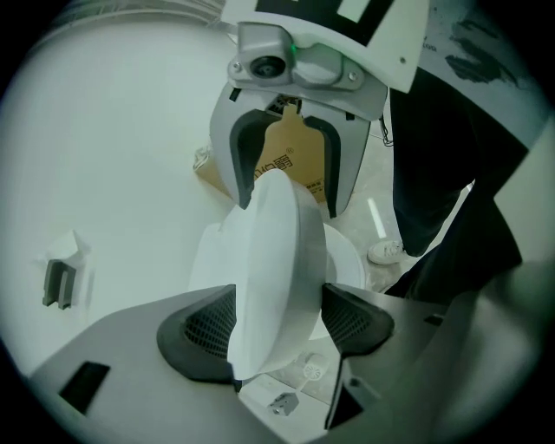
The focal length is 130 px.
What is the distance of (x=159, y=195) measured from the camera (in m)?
0.53

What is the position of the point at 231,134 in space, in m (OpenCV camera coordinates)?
(-0.035, -0.066, 0.086)

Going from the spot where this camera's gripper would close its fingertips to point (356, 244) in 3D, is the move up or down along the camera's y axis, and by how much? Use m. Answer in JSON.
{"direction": "down", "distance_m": 0.081}

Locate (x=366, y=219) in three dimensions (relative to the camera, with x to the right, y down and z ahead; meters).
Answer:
(0.529, -0.008, 0.704)

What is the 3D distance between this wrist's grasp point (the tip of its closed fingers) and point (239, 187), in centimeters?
9.5

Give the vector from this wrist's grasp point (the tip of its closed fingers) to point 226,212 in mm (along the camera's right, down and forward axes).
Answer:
(-376, -113, 789)

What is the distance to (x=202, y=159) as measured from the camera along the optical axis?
71.9 cm

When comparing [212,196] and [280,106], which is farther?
[212,196]

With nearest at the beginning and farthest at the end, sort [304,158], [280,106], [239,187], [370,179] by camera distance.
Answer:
[280,106]
[239,187]
[304,158]
[370,179]

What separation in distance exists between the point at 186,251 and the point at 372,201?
3.741 ft

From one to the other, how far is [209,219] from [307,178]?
0.64m

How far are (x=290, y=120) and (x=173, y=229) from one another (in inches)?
29.31

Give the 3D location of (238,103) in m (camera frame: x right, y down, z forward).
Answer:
(-0.028, -0.081, 0.070)

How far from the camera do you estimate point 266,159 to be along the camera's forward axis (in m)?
0.60

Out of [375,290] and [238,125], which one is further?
[375,290]

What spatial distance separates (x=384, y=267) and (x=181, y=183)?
3.954ft

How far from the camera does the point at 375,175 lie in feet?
2.58

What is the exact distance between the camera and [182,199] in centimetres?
63.8

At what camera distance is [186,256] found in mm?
610

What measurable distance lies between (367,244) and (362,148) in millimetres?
745

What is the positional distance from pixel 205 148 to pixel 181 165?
19.2cm

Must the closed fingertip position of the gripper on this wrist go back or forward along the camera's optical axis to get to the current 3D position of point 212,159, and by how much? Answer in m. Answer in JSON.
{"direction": "forward", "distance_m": 0.530}

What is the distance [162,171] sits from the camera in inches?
21.51

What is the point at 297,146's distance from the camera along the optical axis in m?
0.53

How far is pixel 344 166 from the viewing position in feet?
0.28

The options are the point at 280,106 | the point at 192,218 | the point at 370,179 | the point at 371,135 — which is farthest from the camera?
the point at 371,135
